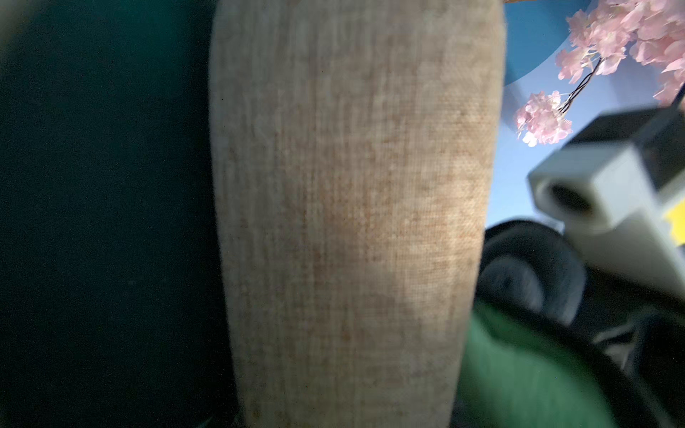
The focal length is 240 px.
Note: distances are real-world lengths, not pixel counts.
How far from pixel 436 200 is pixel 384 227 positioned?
1.3 cm

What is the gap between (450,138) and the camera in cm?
5.1

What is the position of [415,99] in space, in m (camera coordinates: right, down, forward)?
(0.016, -0.023, 0.050)

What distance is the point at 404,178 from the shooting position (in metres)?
0.052

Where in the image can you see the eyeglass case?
[352,222]

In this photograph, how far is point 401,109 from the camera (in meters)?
0.051

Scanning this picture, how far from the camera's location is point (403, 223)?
5.4 cm

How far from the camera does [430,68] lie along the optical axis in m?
0.050

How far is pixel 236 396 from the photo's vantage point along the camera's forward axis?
76 millimetres

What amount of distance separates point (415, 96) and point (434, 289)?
41 mm

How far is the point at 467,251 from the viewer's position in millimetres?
58

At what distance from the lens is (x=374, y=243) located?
0.178 ft

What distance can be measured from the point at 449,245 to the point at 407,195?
0.016 m

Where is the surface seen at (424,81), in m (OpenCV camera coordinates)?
(0.018, -0.027, 0.050)
